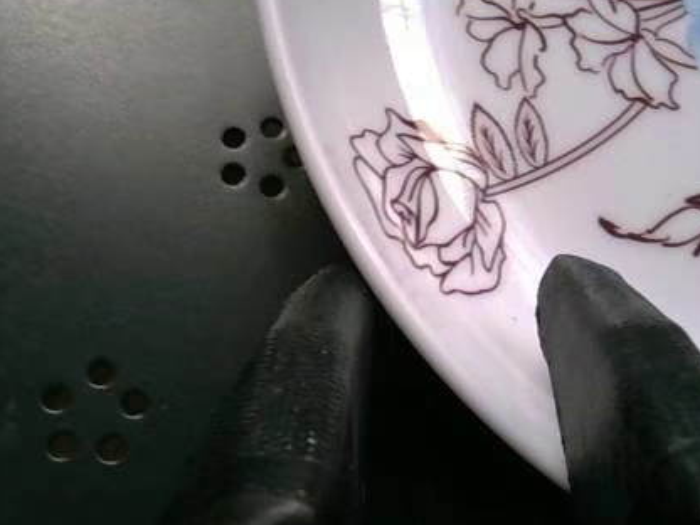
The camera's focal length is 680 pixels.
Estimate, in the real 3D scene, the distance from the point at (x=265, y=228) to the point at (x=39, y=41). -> approx 5.5 cm
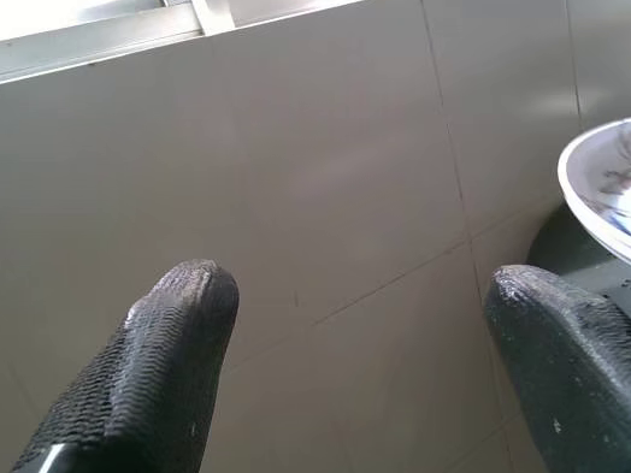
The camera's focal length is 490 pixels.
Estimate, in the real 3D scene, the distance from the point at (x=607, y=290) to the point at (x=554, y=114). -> approx 19.6 cm
